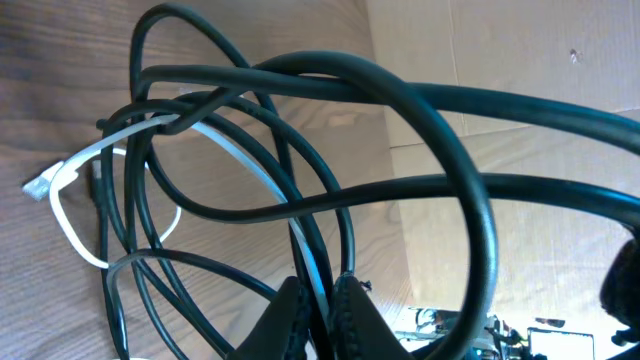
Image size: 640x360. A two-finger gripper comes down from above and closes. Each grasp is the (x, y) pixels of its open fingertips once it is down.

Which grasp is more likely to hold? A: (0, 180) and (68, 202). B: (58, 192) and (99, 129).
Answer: B

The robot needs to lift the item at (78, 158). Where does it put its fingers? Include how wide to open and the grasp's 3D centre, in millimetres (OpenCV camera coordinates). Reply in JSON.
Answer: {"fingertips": [[30, 138], [105, 181]], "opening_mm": 46, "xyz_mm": [-158, -12, 202]}

